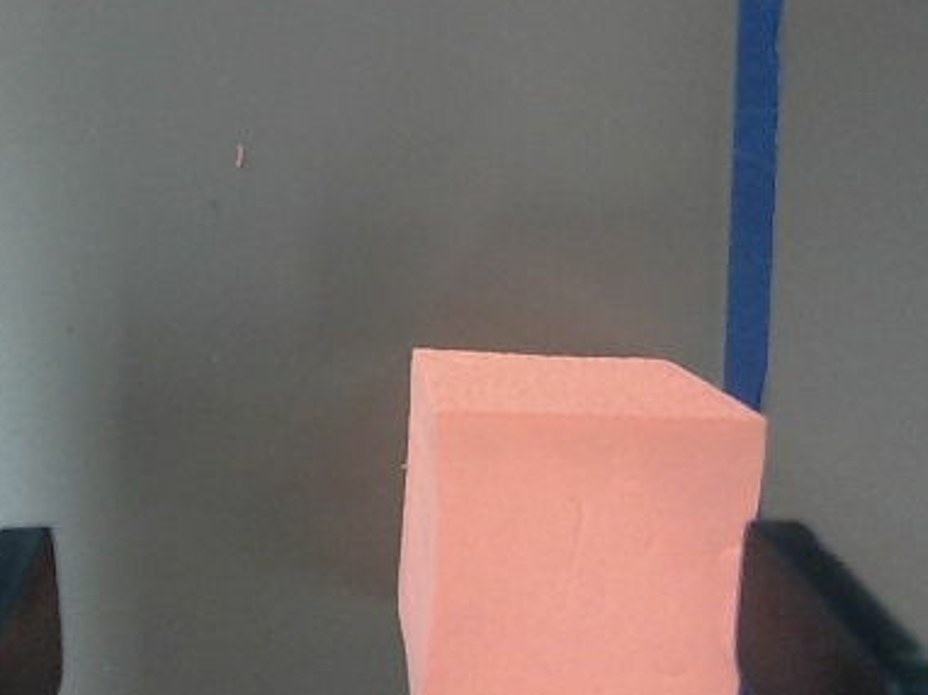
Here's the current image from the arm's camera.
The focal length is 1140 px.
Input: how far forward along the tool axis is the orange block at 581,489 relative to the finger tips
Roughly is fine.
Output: 5 cm
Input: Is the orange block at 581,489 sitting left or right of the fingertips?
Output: right
